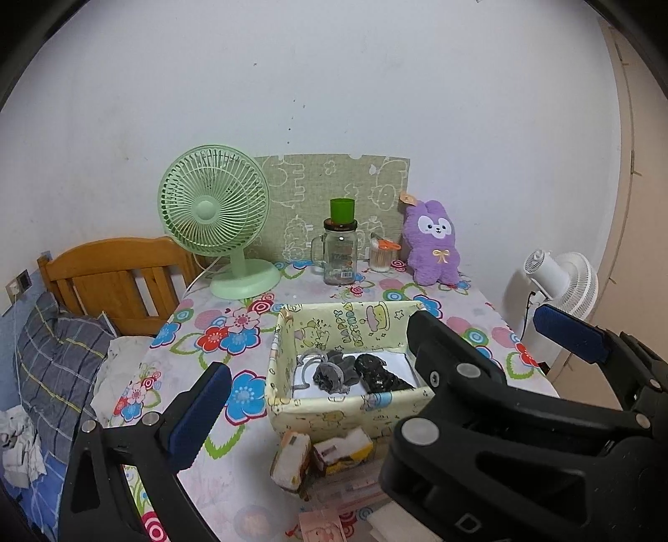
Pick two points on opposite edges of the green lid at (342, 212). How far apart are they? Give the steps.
Real span ~ 5.4 cm
Edges: (342, 198), (342, 224)
Apparent span = 224 - 198 = 26 px
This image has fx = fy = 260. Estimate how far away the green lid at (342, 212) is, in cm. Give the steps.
Depth = focal length * real span / apparent span = 260 * 5.4 / 26 = 54.0 cm
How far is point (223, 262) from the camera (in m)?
0.67
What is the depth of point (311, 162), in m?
0.57
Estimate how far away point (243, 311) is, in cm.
49.0
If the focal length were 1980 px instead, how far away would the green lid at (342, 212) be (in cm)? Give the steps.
Depth = focal length * real span / apparent span = 1980 * 5.4 / 26 = 411.2 cm
